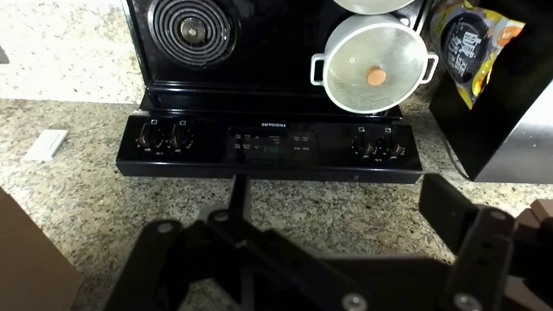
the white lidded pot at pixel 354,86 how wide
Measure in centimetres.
Around 25.2 cm.
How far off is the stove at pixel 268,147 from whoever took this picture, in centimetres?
Around 81.8 cm.
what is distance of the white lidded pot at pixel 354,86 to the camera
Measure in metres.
Around 0.817 m.
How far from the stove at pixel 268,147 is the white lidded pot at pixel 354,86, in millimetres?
Around 272 mm.
